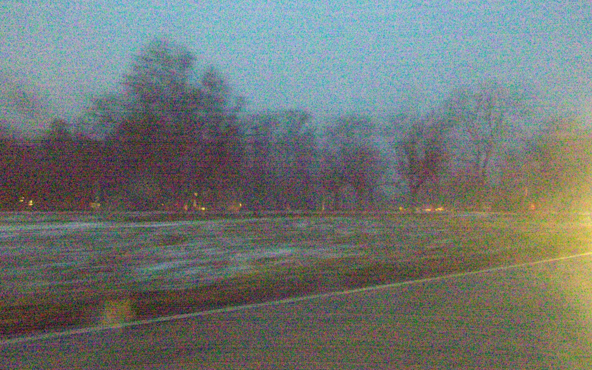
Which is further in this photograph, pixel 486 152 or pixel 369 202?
pixel 486 152

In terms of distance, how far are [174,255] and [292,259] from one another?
268 centimetres

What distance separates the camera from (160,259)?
753 cm

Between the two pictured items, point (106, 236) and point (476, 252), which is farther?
point (106, 236)

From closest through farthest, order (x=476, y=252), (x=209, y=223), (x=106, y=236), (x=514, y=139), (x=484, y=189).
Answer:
1. (x=476, y=252)
2. (x=106, y=236)
3. (x=209, y=223)
4. (x=514, y=139)
5. (x=484, y=189)

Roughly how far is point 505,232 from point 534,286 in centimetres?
873

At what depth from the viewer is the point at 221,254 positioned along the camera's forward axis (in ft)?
27.2

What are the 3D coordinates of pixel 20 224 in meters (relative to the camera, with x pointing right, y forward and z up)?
(-11.14, 14.22, -1.51)

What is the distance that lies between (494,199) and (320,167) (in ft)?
98.8

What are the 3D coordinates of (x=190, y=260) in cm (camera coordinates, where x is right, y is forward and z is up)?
(-220, 743, -150)

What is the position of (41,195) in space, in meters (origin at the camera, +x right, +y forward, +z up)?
(-48.17, 66.81, -1.93)

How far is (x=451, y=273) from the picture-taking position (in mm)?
7418

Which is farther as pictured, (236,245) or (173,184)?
(173,184)

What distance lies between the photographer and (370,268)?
289 inches

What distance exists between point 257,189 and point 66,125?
200 feet

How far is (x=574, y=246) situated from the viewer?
463 inches

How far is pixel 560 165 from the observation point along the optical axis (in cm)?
2838

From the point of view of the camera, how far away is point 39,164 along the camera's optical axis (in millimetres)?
61655

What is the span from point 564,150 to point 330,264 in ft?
97.4

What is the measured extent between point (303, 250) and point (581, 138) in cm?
3499

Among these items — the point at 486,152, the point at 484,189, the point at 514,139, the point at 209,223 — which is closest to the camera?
the point at 209,223

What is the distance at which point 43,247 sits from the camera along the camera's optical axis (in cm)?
889

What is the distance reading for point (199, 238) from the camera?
1113 cm
